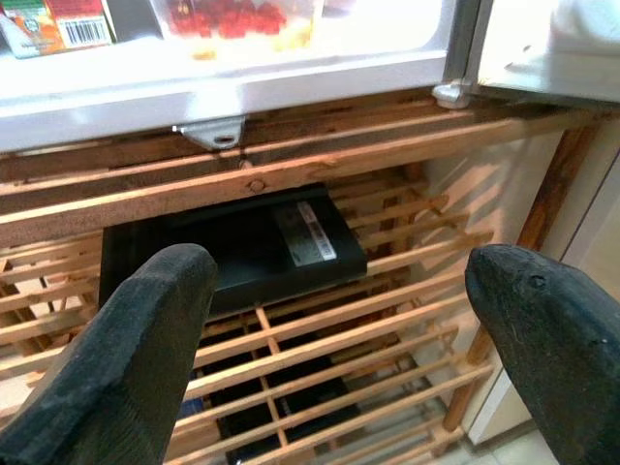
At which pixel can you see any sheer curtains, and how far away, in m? I'd need a view that shows the sheer curtains, and this one doesn't.
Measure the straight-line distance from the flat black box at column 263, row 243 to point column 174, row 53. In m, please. Taking depth into account, the flat black box at column 263, row 243 and point column 174, row 53 are 0.21 metres apart.
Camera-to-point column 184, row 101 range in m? The image puts point column 184, row 101 at a depth of 0.25 metres.
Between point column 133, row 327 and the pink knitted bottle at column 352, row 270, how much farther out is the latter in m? The camera can't see the pink knitted bottle from here.
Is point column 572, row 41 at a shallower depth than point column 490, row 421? Yep
